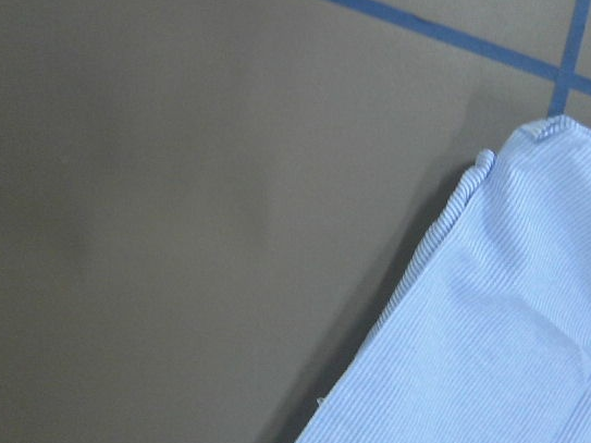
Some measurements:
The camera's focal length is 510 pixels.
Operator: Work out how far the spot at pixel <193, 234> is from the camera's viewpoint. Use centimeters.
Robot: Around 24.8 centimeters
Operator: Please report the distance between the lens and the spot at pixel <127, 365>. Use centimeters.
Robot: Around 24.2 centimeters
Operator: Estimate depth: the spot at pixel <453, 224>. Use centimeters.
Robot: Around 26.0 centimeters
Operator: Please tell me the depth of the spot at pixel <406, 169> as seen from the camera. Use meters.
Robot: Around 0.269 meters
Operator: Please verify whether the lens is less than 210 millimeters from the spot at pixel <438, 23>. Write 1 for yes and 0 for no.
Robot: 0
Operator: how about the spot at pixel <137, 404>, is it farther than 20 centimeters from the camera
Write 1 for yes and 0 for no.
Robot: 1
